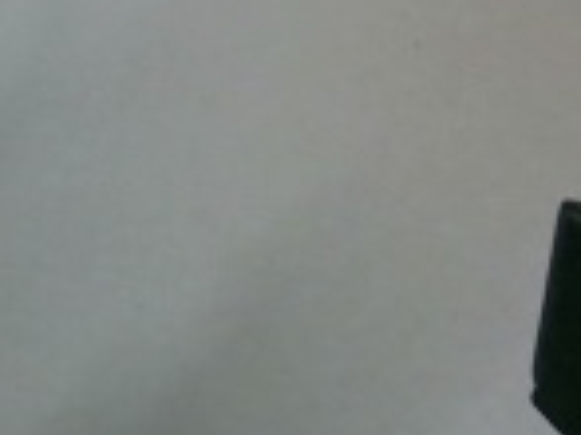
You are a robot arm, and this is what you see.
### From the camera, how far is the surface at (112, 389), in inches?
approx. 6.3 in

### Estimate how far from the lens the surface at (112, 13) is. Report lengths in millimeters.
approx. 201 mm

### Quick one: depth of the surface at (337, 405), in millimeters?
approx. 165 mm

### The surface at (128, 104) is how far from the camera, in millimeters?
approx. 190 mm

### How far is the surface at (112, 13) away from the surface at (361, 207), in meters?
approx. 0.075 m

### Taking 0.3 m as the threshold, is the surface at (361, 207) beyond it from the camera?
nope

